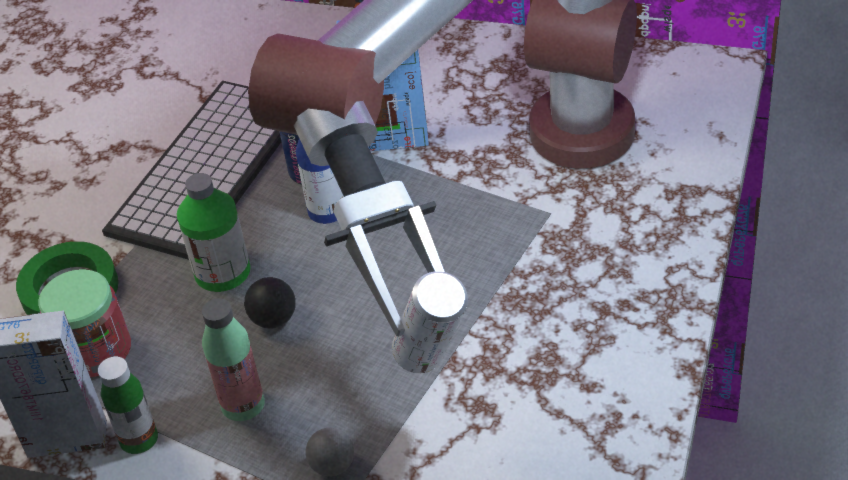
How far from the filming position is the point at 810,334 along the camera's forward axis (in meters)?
2.65

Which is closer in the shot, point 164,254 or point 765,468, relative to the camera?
point 164,254

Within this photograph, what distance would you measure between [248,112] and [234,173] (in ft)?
0.38

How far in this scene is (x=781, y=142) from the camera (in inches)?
118.38

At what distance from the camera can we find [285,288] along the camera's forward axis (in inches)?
65.36

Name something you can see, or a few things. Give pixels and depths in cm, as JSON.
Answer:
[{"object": "ball", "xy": [269, 302], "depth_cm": 164.6}, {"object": "jar", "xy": [89, 315], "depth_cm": 159.3}]

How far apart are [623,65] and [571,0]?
0.11 m

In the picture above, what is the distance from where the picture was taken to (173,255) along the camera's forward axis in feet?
5.84

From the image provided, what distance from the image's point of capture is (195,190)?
164.5 cm

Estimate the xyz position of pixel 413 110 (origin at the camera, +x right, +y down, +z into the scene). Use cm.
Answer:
(-1.3, -16.1, 183.9)

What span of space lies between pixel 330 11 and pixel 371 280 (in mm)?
755

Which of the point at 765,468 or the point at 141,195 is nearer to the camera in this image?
the point at 141,195

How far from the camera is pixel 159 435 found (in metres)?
1.59

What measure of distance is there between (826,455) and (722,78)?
0.83m

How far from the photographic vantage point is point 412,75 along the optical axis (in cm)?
179.9

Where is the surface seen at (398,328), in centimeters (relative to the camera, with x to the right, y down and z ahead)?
(-2.5, 8.5, 142.5)

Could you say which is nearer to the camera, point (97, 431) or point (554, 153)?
point (97, 431)

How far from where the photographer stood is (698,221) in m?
1.75
